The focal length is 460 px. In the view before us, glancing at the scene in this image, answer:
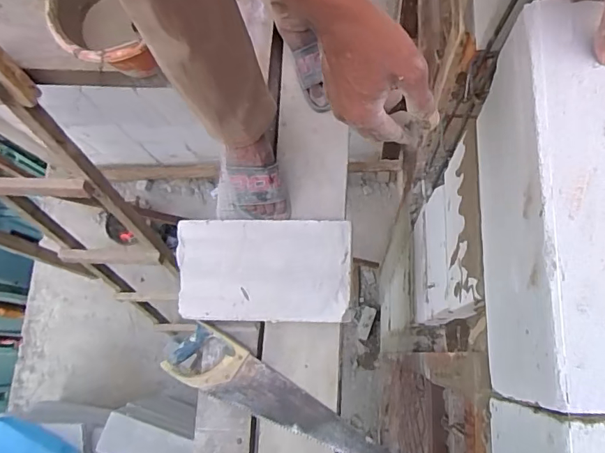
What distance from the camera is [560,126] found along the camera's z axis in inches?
14.11

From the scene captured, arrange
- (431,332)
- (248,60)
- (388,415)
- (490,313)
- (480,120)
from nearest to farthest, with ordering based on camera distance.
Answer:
(490,313)
(480,120)
(248,60)
(431,332)
(388,415)

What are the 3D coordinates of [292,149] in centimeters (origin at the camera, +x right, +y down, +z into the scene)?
(-2.0, -17.0, 105.0)

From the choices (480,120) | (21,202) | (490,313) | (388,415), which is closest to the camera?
(490,313)

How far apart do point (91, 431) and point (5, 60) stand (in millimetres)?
1991

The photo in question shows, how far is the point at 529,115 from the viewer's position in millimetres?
382

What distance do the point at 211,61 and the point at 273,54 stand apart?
1.362 feet

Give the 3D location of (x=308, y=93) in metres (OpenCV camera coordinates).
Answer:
(0.018, -0.292, 1.041)

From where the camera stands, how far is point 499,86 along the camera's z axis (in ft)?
1.56

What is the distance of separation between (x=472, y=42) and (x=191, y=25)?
372 mm

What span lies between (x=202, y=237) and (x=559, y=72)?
0.72 meters

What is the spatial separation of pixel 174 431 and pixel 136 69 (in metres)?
2.08

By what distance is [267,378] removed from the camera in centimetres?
95.0

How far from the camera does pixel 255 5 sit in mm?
1089

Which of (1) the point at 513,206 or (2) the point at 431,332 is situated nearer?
(1) the point at 513,206

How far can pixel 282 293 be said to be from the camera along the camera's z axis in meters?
0.91

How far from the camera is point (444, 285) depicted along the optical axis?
29.30 inches

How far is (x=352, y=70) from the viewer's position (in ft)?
1.29

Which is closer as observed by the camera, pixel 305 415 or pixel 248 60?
pixel 248 60

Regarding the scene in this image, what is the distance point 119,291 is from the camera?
7.884 feet

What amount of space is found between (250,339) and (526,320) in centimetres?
69.3

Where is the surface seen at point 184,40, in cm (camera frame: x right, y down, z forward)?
(-14.9, -23.9, 63.1)
